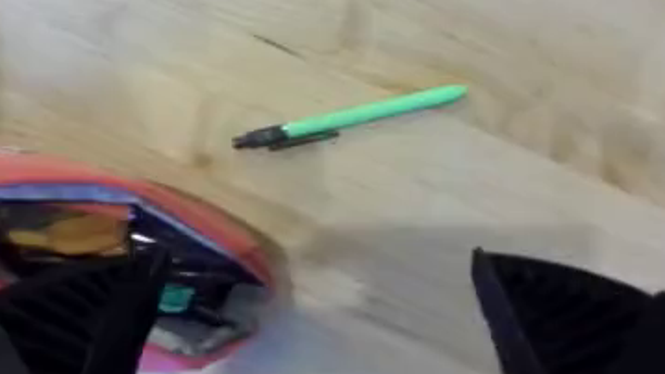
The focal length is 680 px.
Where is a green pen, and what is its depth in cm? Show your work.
Position in the image: (351, 115)
Opposite edges: (233, 147), (466, 92)
Span in pixels = √((466 - 233)² + (147 - 92)²) = 239 px
Real span ≈ 14.6 cm
Distance = focal length × real span / span in pixels = 680 × 14.6 / 239 = 41.5 cm
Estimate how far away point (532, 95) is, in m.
0.422
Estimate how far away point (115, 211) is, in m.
0.365
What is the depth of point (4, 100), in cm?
41.9
